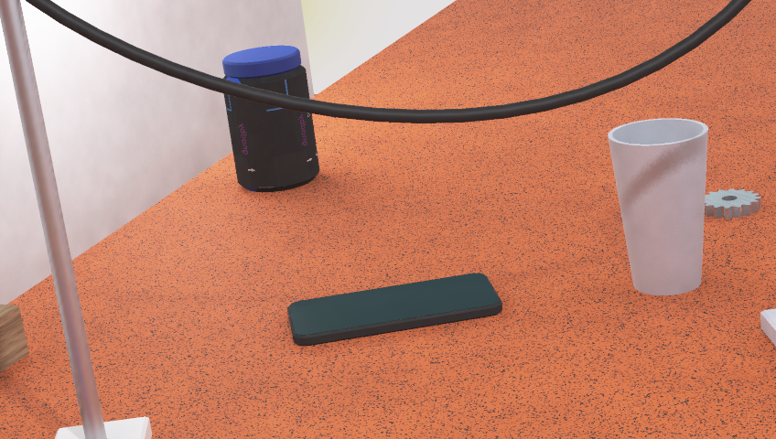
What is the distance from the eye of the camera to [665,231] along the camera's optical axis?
99.0 cm

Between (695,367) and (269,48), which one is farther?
(269,48)

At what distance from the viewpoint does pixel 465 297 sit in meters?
1.03

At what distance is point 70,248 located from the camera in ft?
5.65

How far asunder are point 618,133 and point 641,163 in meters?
0.05

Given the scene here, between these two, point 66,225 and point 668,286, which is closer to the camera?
point 668,286

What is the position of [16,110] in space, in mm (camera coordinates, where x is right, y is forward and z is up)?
(-412, 1620, 121)

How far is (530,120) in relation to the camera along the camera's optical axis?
150.0cm

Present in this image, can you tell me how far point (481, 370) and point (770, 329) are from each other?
182mm

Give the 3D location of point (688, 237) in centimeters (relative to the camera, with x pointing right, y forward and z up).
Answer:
(20.4, 99.5, -1.2)

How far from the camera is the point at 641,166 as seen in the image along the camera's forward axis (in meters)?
0.98

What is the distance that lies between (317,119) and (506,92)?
21.1cm

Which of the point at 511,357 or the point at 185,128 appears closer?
the point at 511,357

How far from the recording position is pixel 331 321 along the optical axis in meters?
1.01

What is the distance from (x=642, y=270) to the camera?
3.314 ft

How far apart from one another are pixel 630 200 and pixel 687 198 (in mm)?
38

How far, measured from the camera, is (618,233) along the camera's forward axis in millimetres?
1141
